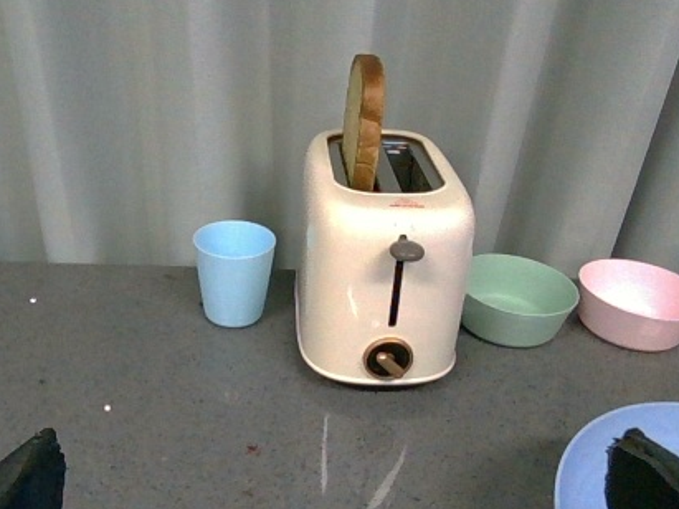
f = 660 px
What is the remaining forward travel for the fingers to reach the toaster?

36.0 cm

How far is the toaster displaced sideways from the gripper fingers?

Right by 7.2 cm

